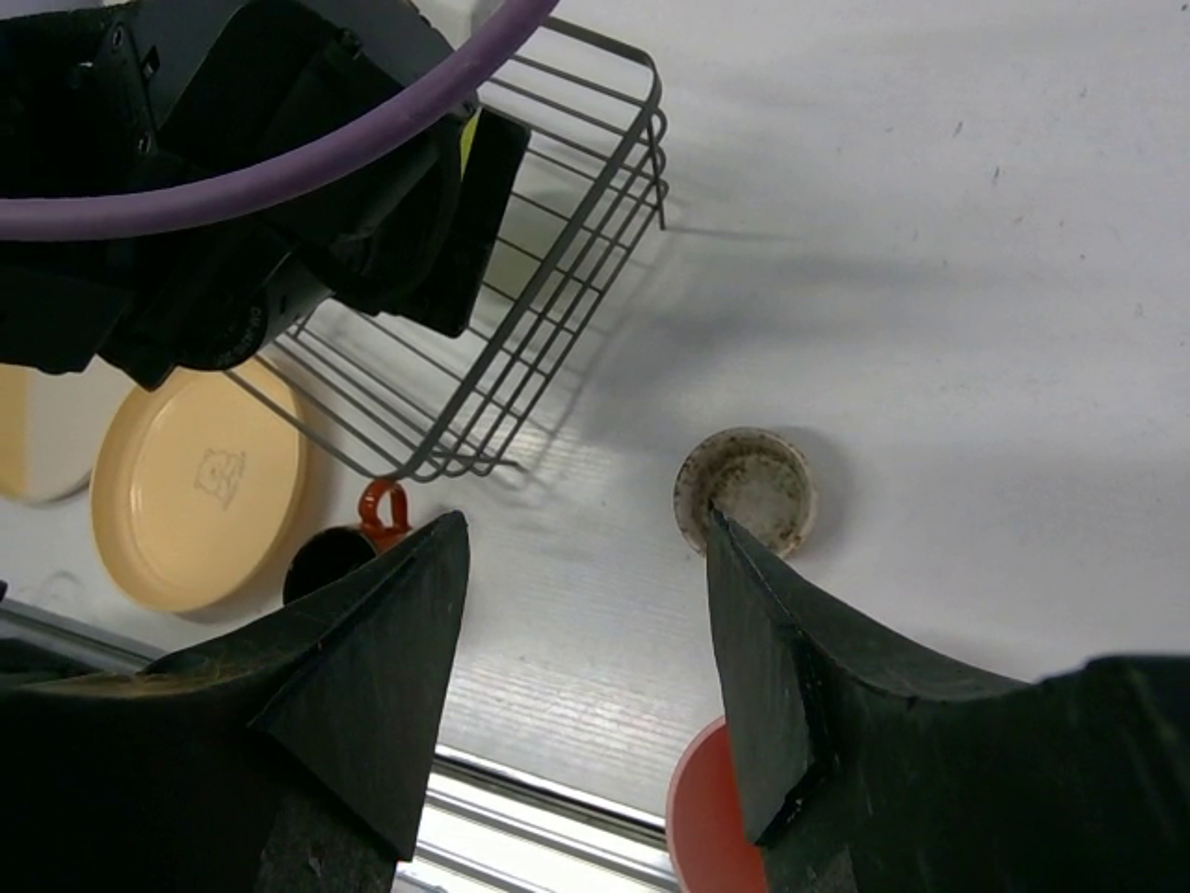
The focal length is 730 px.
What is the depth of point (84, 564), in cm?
57.4
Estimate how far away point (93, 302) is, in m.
0.177
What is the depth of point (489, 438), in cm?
44.5
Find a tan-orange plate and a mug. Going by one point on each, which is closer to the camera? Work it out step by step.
Tan-orange plate: at (196, 479), depth ≈ 54.3 cm
Mug: at (337, 549), depth ≈ 43.1 cm
Compare the depths: 43.1 < 54.3
Answer: mug
